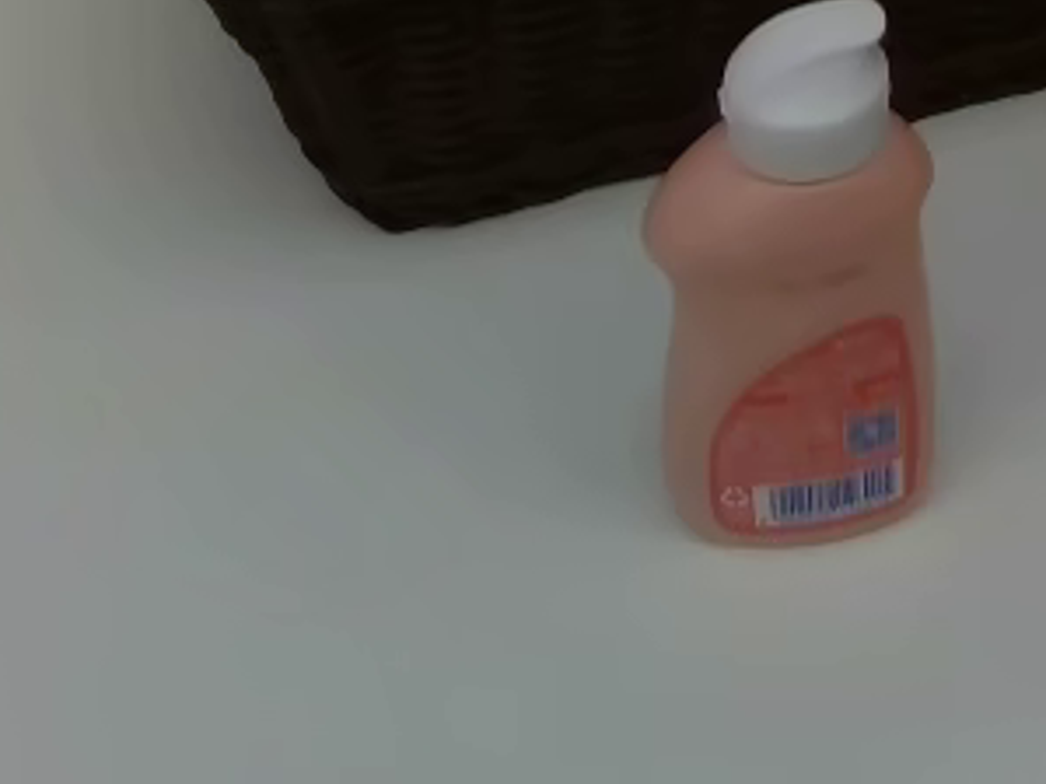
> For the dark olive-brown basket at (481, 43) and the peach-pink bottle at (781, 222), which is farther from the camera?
the dark olive-brown basket
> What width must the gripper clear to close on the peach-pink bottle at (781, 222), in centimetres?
around 4.9 cm
